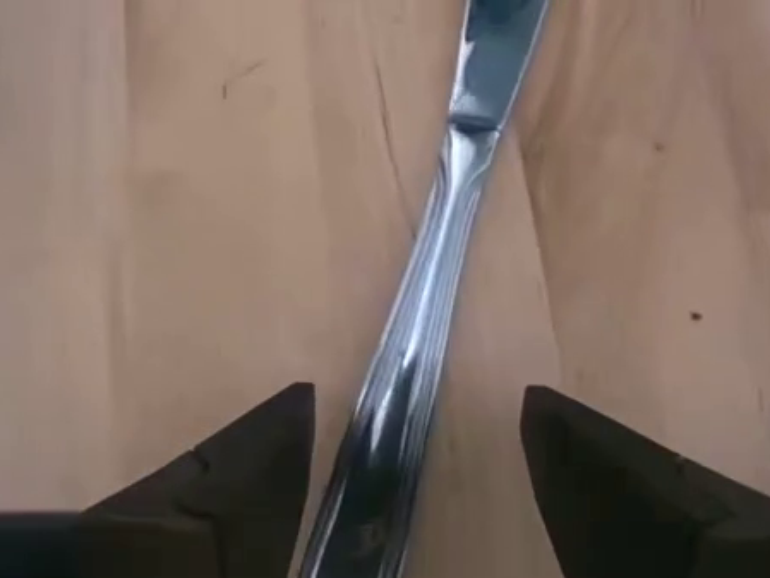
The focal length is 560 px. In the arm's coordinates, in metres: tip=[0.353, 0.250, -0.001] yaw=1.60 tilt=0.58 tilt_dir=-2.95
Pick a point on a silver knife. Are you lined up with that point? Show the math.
Silver knife: pixel (424, 290)
Going straight down, the gripper lands at: (430, 409)
Offset right in the image ≈ -0.001 m
Offset up in the image ≈ 0.025 m
Image right, in the arm's axes = (cos(yaw), sin(yaw)) = (cos(1.60), sin(1.60)) = (-0.029, 1.000)
Image up, in the arm's axes = (-sin(yaw), cos(yaw)) = (-1.000, -0.029)
Move = offset right × image right + offset up × image up = -0.001 × (-0.029, 1.000) + 0.025 × (-1.000, -0.029) = (-0.025, -0.002) m
Goal = tip + move = (0.353, 0.250) + (-0.025, -0.002) = (0.328, 0.248) m
Distance to move = √((-0.025)² + (-0.002)²) = 0.025 m
Lined up (within 0.02 m)? 0.025 ≥ 0.02, so no
